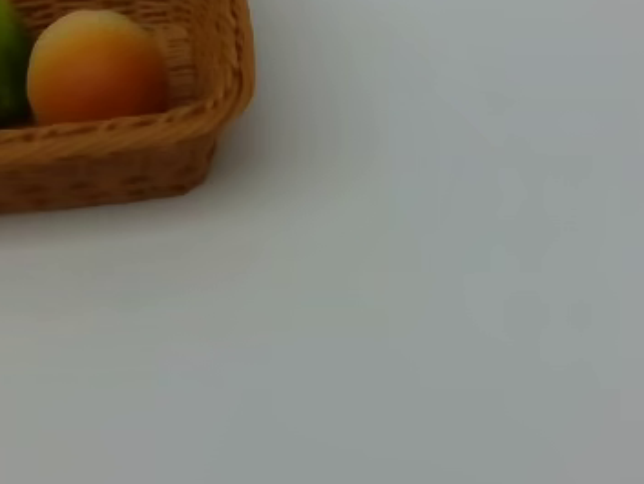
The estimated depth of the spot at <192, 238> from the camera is 53 centimetres.
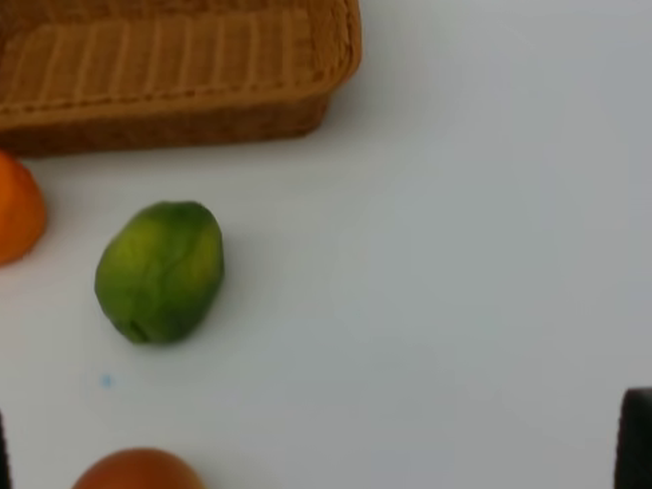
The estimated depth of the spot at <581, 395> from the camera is 41 centimetres.
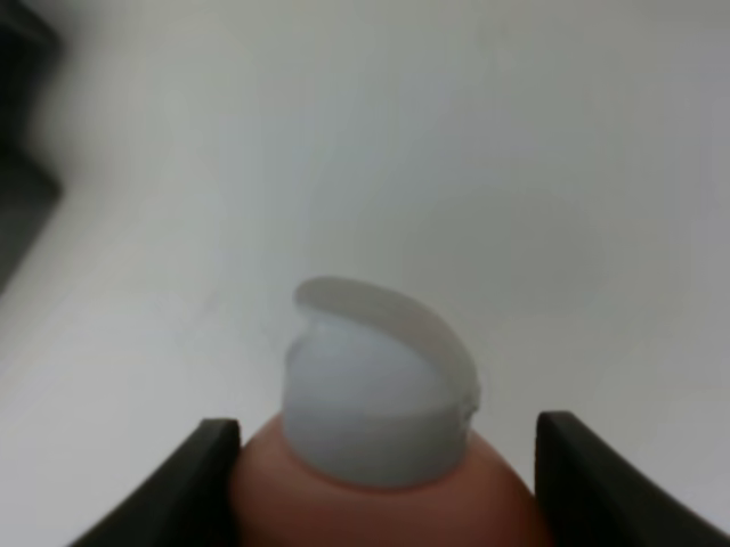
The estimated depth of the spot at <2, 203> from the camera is 21 centimetres.
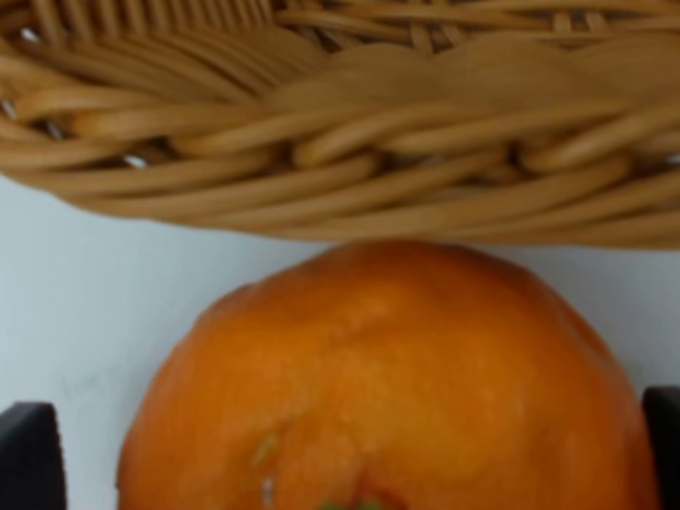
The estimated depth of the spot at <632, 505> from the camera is 10 centimetres.
